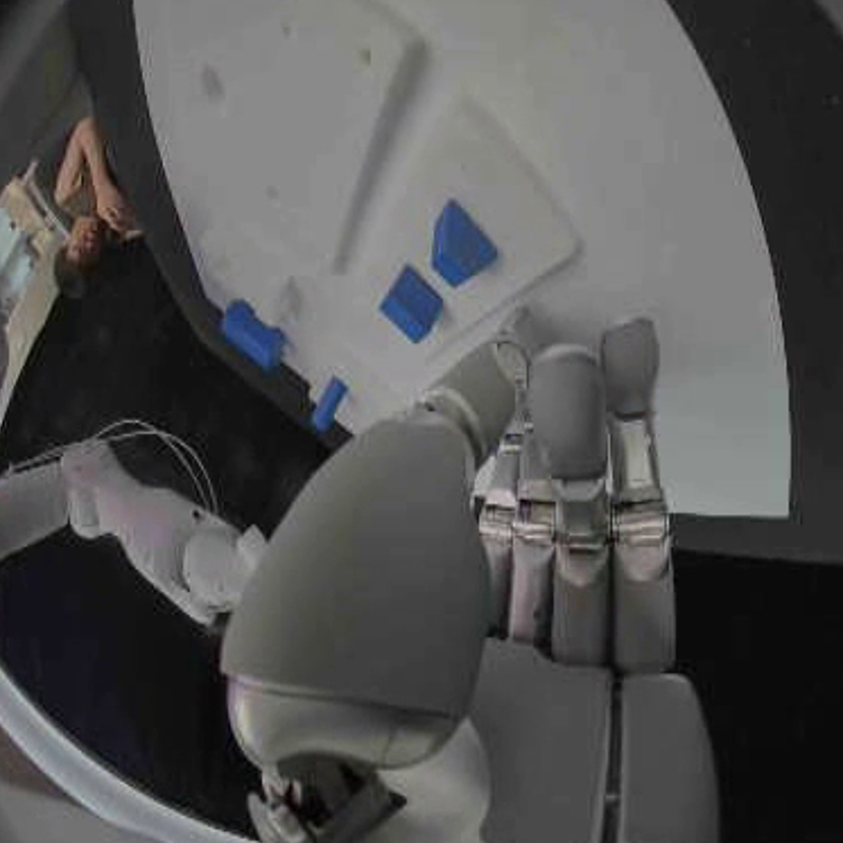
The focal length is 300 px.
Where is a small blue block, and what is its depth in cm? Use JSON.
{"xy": [459, 247], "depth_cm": 8.3}
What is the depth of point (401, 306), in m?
0.113
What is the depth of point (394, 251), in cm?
11.3
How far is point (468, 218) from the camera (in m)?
0.086
